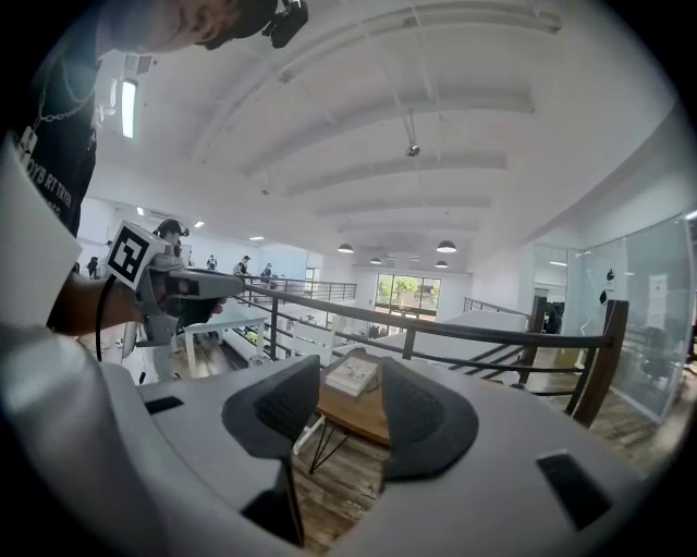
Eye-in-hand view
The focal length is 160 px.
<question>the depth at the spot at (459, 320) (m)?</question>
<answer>2.10 m</answer>
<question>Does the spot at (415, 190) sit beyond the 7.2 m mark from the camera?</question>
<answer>no</answer>
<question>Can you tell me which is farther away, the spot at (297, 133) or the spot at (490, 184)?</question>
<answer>the spot at (490, 184)</answer>
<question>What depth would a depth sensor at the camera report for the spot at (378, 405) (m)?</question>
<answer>0.59 m</answer>
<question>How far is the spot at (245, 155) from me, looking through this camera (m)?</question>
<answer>2.86 m</answer>
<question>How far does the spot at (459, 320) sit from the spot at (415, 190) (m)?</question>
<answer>3.59 m</answer>
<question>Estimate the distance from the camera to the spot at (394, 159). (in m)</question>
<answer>3.04 m</answer>
